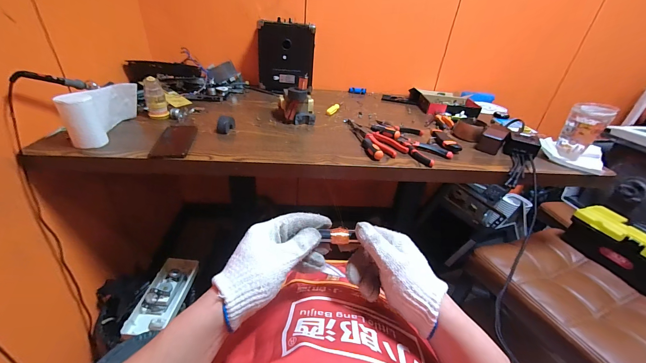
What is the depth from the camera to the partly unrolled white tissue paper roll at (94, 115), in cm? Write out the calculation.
Edges: (52, 101), (137, 101)
Real span across the view ~ 19.8 cm
Apparent span = 137 - 52 = 85 px
Focal length ~ 270 px
Depth = focal length * real span / apparent span = 270 * 19.8 / 85 = 62.9 cm
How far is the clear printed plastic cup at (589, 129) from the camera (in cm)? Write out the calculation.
Edges: (607, 104), (561, 155)
Real span across the view ~ 18.6 cm
Apparent span = sqrt((607 - 561)**2 + (155 - 104)**2) = 69 px
Depth = focal length * real span / apparent span = 270 * 18.6 / 69 = 72.8 cm
